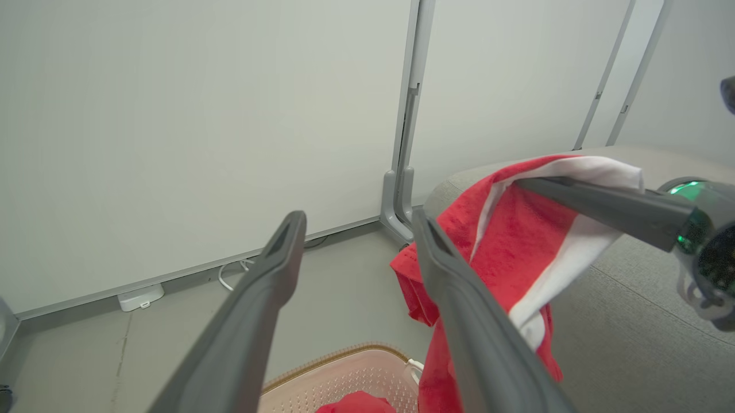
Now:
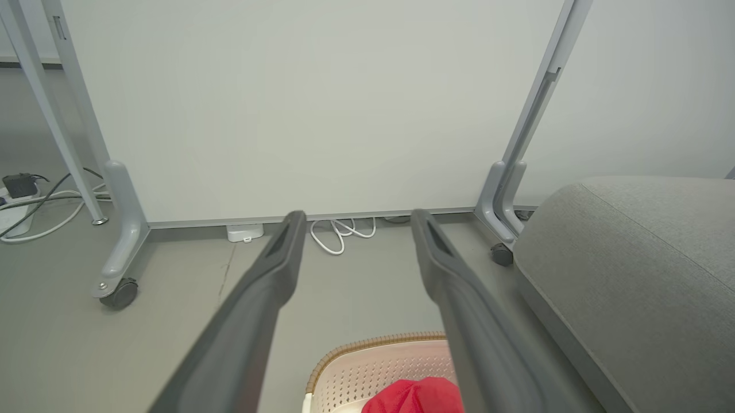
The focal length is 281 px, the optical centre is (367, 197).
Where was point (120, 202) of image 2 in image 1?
out of view
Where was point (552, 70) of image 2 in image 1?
[413, 86]
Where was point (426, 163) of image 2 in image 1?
[322, 185]
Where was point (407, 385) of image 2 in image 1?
[330, 409]
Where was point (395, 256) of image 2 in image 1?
[311, 280]
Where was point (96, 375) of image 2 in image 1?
out of view
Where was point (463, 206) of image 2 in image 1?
[369, 216]
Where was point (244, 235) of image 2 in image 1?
[141, 300]
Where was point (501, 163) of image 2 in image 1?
[391, 172]
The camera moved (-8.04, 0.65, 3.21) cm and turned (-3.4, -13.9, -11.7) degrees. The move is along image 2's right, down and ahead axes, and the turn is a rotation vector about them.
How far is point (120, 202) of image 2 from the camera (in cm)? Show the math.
Match in image 1: out of view, so can't triangulate
Estimated depth ≈ 61.6 cm
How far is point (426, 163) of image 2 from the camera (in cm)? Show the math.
Match in image 1: (322, 185)
Lens distortion: small
Without the rotation = (322, 185) rotated by (3.4, 13.9, 11.7) degrees = (395, 167)
Disparity in x = 395 - 426 = -31 px
Pixels from centre = 395 - 367 = 28 px
Depth = (focal length × move right - pixels from centre × move ahead) / disparity = (281 × (-8.04) - 28 × 3.21) / (-31) = (-2259.24 - 89.88) / (-31) = -2349.12 / (-31) = 75.8 cm
